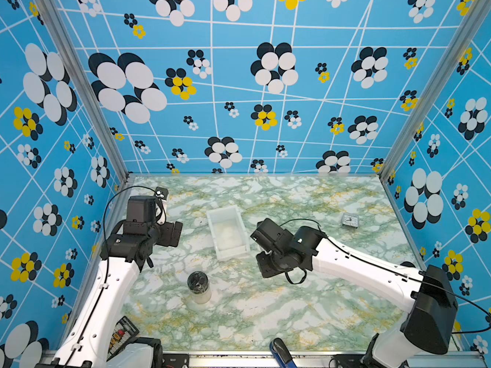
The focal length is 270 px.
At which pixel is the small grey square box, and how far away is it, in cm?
(351, 220), 104.1 cm
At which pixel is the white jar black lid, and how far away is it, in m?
(198, 283), 0.797 m
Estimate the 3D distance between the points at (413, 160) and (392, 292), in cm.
80.7
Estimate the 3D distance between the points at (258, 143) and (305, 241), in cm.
67.2
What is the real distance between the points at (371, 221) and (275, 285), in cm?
47.1
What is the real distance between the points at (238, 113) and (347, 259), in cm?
72.1
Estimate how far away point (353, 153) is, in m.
1.174
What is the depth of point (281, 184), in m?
1.197
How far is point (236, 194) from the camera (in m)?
1.165
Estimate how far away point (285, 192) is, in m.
1.164
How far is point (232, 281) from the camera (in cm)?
91.5
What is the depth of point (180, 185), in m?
1.194
